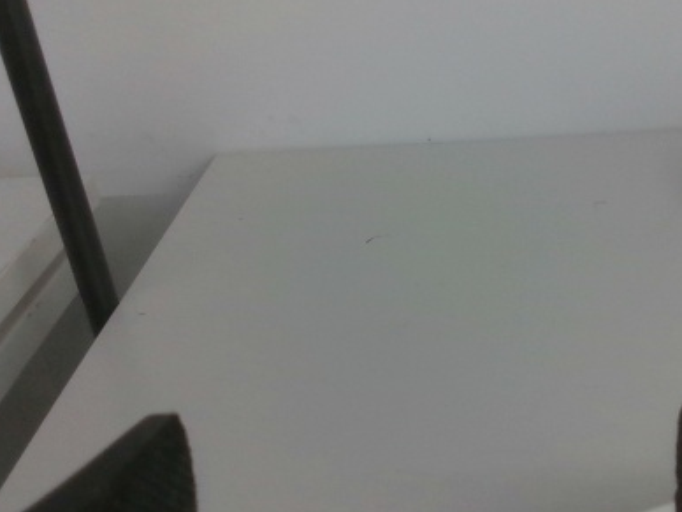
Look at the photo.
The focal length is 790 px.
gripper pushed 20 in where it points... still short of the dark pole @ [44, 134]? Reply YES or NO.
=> NO
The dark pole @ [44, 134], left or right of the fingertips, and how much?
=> Left 187 mm
